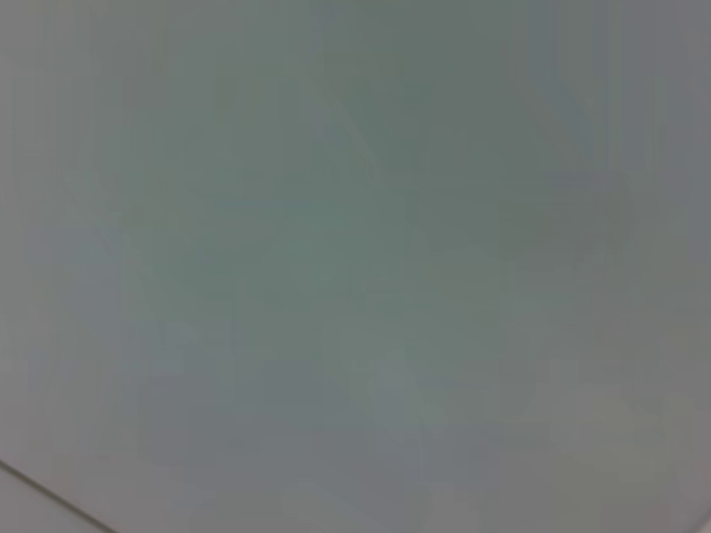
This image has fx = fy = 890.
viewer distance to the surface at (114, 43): 0.37 m
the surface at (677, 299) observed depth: 0.37 m
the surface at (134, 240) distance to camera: 0.40 m
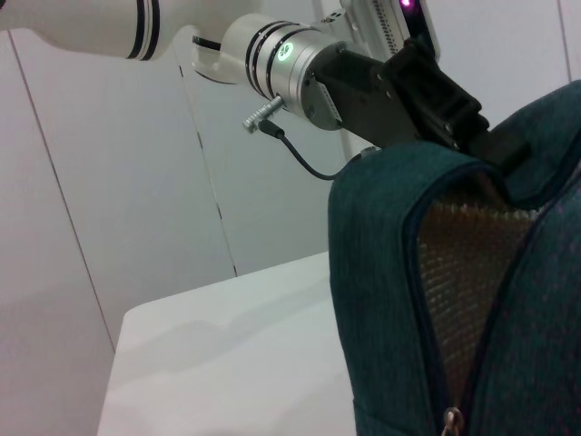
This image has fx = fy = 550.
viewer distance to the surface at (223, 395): 0.44 m
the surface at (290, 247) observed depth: 1.36 m
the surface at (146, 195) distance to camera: 1.31 m
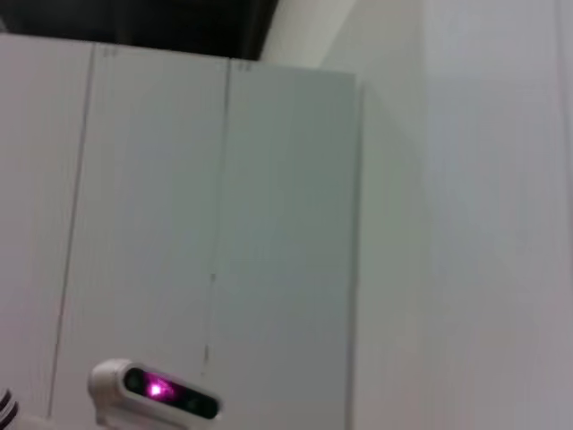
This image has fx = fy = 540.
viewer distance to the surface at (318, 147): 1.31 m
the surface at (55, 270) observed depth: 1.26 m
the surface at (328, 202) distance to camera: 1.29 m
